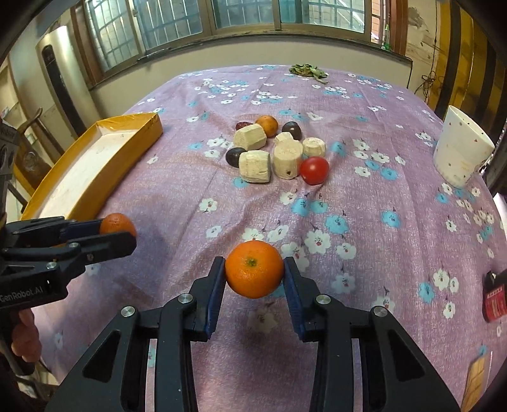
depth reading for the red tomato (mm) = 183
the red tomato width (real) (mm) = 32
